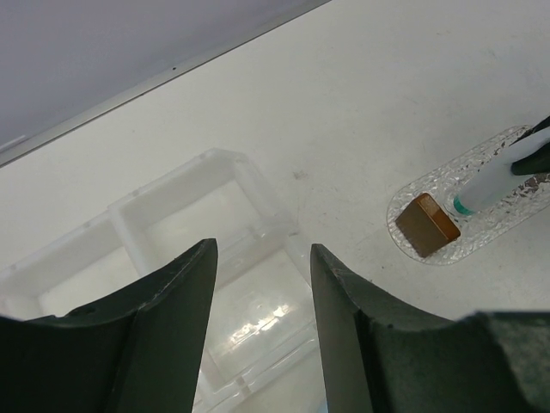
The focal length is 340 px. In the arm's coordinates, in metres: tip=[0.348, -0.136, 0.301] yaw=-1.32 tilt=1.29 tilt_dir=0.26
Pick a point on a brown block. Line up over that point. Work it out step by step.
Brown block: at (424, 224)
Going straight down, the gripper lands at: (279, 315)
Error right in the picture ≈ 0.164 m
Error up in the picture ≈ 0.092 m
Picture right, in the arm's axes = (cos(yaw), sin(yaw)) = (cos(-1.32), sin(-1.32)) = (0.248, -0.969)
Picture up, in the arm's axes = (-sin(yaw), cos(yaw)) = (0.969, 0.248)
Move = error right * picture right + error up * picture up = 0.164 * (0.248, -0.969) + 0.092 * (0.969, 0.248) = (0.130, -0.136) m
Goal = tip + move = (0.348, -0.136) + (0.130, -0.136) = (0.478, -0.272) m
Length of the move = sqrt(0.130^2 + (-0.136)^2) = 0.188 m
Already lined up (within 0.02 m)? 0.188 >= 0.02, so no
